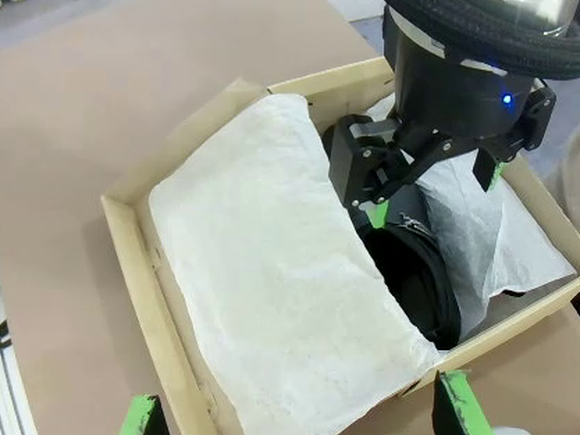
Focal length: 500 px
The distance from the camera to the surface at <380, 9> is 91.6 in.
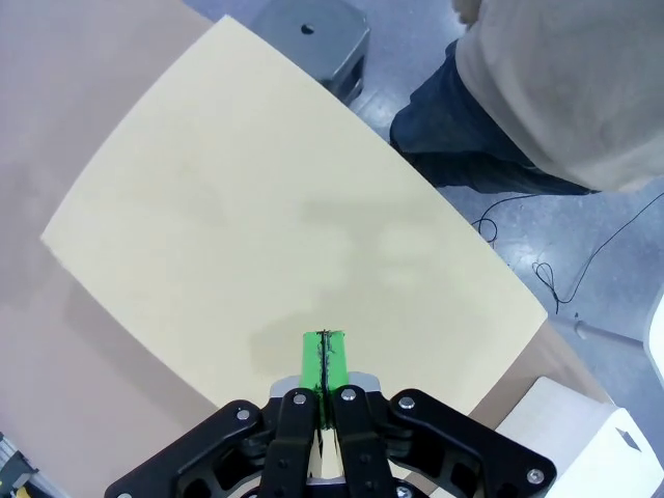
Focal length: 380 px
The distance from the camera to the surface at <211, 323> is 9.1 in.
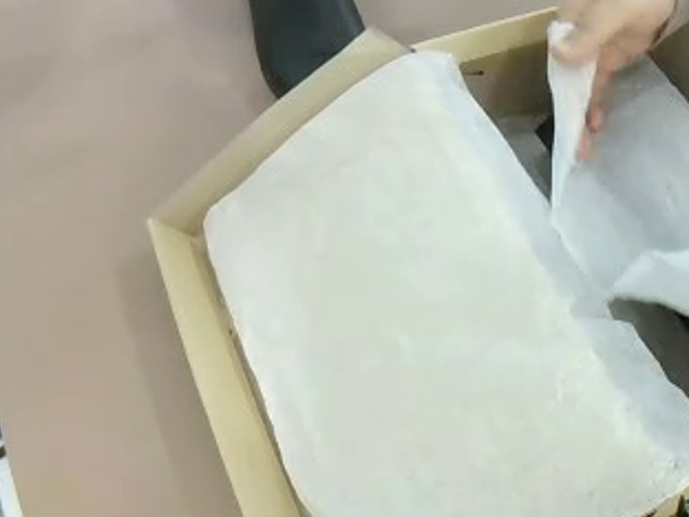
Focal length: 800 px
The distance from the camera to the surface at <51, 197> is 25.0 in.
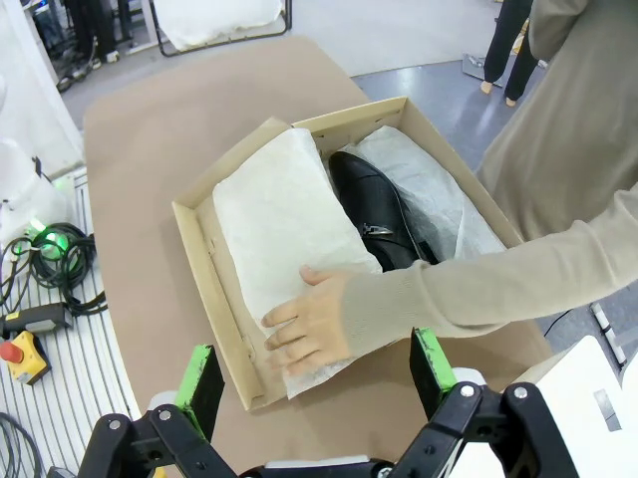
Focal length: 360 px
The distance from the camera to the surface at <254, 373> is 17.8 in.
